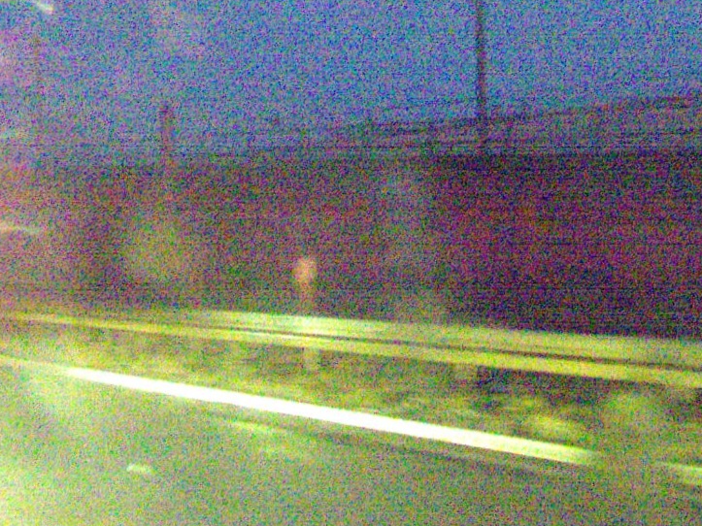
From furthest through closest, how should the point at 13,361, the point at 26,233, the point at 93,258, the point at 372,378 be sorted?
1. the point at 26,233
2. the point at 93,258
3. the point at 13,361
4. the point at 372,378

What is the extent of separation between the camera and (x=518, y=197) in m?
21.1

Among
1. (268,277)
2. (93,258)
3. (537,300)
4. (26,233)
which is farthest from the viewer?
(26,233)

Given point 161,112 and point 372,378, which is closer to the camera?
point 372,378

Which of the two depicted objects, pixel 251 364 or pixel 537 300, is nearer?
pixel 251 364

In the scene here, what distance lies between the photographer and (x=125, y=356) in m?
11.2

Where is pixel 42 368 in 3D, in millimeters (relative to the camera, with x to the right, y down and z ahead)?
(-3525, 1171, 11783)

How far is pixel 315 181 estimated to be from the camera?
26.2 metres

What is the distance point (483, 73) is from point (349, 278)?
1103cm

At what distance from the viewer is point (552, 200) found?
21255 millimetres

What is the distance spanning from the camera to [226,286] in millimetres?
45406

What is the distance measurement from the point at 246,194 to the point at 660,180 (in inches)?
550

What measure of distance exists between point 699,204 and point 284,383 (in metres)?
12.6

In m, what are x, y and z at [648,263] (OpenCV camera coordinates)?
(8.62, 0.03, 27.30)

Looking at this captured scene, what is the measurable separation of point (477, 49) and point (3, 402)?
23.2 metres

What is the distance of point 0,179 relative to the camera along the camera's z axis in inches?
1681

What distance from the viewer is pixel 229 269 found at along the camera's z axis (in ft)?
184

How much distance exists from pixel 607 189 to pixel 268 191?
11.5 m

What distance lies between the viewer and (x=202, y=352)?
1095 centimetres

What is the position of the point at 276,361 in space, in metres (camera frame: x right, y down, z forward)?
(-0.78, 1.04, 10.70)

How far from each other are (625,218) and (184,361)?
13125mm

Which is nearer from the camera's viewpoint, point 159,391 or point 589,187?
point 159,391

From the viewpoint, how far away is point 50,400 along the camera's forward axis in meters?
10.2
